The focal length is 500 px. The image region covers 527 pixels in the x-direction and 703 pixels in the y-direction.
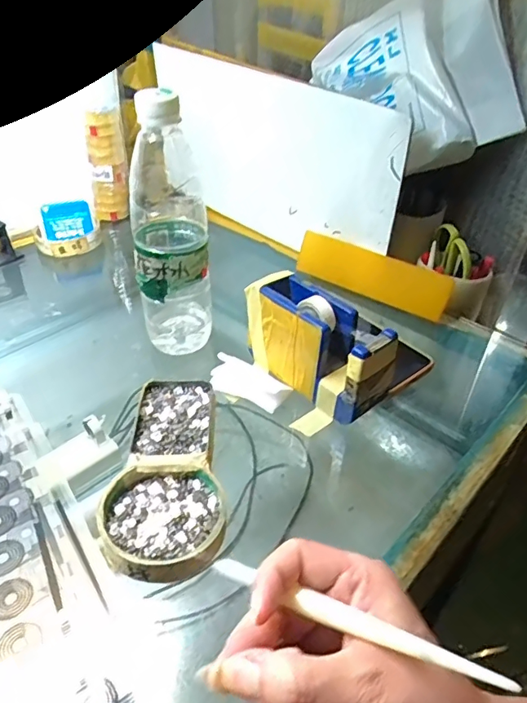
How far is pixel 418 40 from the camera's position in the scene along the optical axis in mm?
525

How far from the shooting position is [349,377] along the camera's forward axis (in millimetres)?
387

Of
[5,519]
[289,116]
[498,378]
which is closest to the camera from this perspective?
[5,519]

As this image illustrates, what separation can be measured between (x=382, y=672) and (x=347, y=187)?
19.64 inches

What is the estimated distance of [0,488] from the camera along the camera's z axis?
362 millimetres

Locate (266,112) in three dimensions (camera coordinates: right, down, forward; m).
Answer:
(0.004, -0.301, 0.630)

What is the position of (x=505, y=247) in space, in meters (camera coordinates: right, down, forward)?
(0.282, -0.121, 0.585)

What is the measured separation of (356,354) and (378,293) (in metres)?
0.252

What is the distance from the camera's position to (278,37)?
0.763 m

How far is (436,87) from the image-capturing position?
526mm

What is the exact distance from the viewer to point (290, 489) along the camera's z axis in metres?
0.584

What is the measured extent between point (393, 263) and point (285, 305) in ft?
0.703

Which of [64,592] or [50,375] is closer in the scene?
[64,592]

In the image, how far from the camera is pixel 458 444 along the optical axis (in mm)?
623

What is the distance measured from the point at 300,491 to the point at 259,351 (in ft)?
0.677

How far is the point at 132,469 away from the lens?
353 millimetres

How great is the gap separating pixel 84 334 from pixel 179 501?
519 mm

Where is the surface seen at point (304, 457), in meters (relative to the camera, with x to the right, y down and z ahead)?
(0.050, 0.128, 0.609)

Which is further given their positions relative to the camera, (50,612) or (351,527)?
(351,527)

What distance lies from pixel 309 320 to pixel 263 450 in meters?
0.272

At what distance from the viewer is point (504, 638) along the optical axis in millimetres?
1095

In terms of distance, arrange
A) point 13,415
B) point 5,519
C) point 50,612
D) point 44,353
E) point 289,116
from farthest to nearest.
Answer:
point 44,353
point 289,116
point 13,415
point 5,519
point 50,612

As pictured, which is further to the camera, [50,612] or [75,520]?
[75,520]
